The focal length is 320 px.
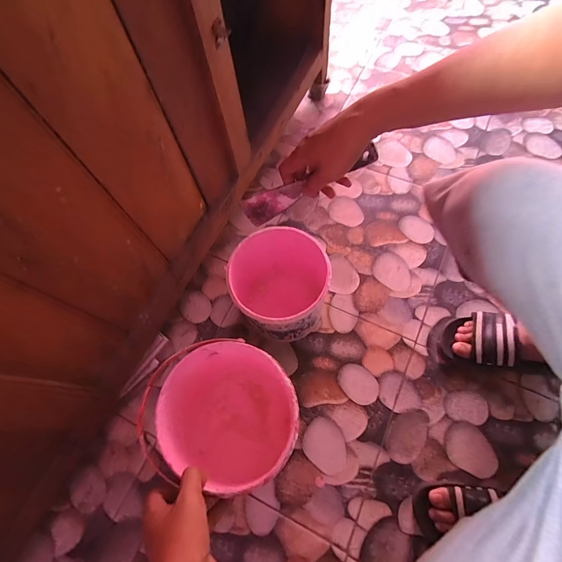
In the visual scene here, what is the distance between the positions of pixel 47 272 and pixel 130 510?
1.567 feet

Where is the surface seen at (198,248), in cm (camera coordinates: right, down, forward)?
(-16.9, -6.6, 64.5)

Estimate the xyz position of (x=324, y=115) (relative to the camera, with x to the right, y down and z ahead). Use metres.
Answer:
(0.128, -0.486, 0.926)

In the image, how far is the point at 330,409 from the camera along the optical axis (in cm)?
62.5

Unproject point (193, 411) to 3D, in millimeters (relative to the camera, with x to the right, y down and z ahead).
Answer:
(-150, 225, 544)

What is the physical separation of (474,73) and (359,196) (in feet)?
1.710

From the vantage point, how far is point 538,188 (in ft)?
1.051

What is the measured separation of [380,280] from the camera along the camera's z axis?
0.723m

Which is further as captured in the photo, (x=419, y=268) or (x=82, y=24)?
(x=419, y=268)

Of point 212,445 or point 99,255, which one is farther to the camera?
point 212,445

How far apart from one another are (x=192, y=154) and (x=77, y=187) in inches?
8.60

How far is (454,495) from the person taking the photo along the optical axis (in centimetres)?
54.1

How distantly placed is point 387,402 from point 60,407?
56.1 centimetres

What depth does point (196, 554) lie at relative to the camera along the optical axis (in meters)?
0.278

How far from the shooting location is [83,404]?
0.504m

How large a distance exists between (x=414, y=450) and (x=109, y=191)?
0.668 m

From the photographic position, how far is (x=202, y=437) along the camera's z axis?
533mm

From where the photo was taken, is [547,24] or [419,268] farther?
[419,268]

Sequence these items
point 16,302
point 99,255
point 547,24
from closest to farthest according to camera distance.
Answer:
point 547,24
point 16,302
point 99,255

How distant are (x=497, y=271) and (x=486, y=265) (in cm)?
1.3

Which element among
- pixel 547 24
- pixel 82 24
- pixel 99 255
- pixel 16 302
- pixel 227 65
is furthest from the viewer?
pixel 227 65

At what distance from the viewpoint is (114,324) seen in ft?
1.658

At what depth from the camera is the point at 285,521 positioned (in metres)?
0.561
